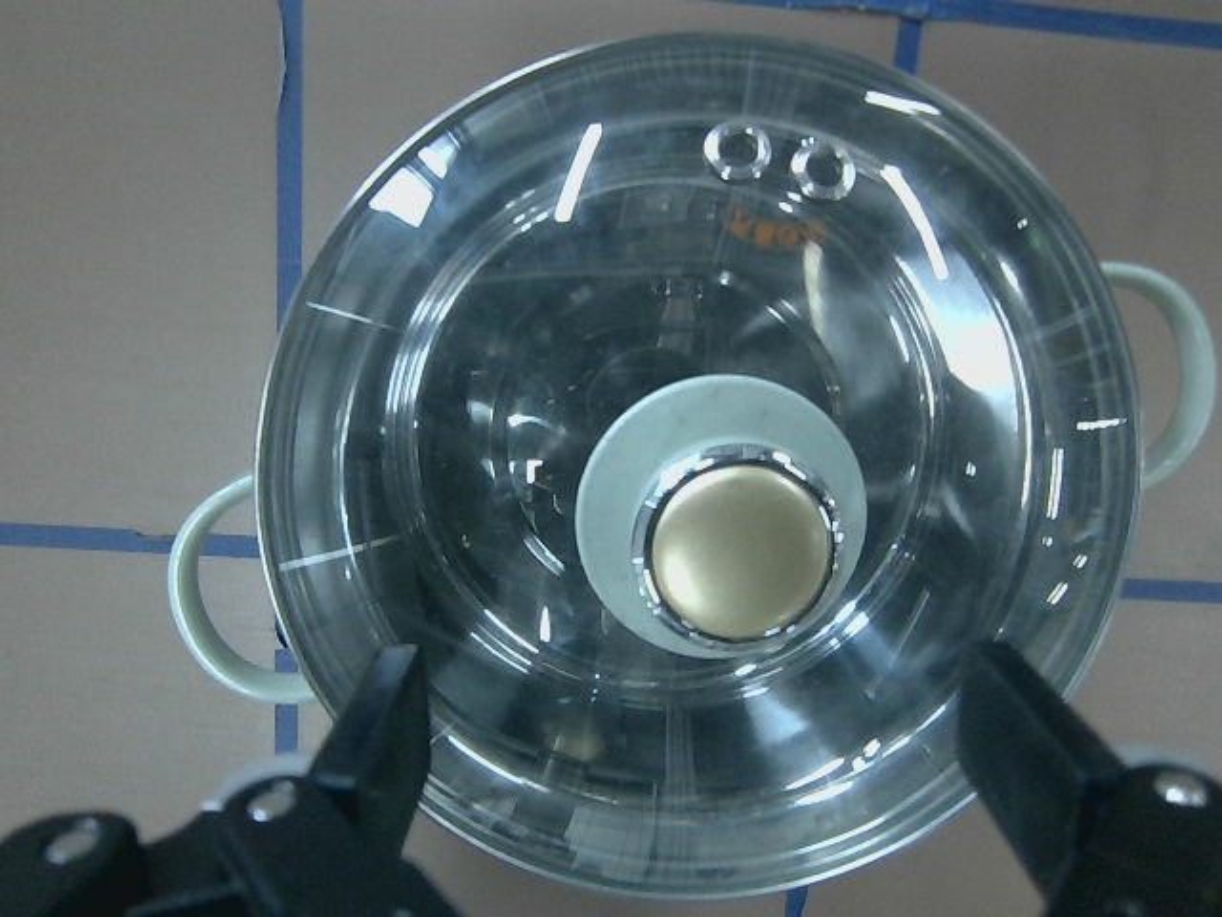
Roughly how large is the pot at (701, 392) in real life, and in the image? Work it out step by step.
Real size: about 23.6 cm
Edges: (473, 842), (926, 87)
Size in the image = sqrt((926 - 473)^2 + (842 - 87)^2) = 880 px
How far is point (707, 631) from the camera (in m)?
0.189
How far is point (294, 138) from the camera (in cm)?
35.0
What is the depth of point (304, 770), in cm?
11.1
